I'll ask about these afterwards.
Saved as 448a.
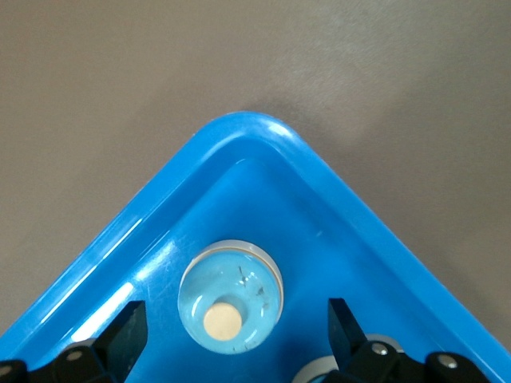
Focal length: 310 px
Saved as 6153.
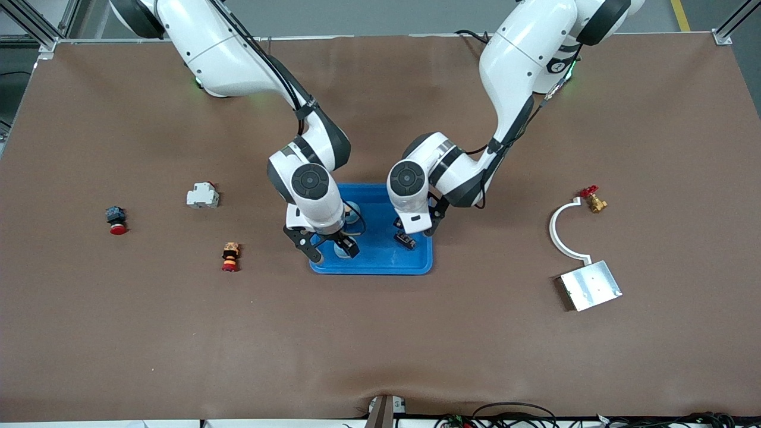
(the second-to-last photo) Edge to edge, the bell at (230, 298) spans 2.2 in.
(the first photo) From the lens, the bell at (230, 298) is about 6.3 in away.
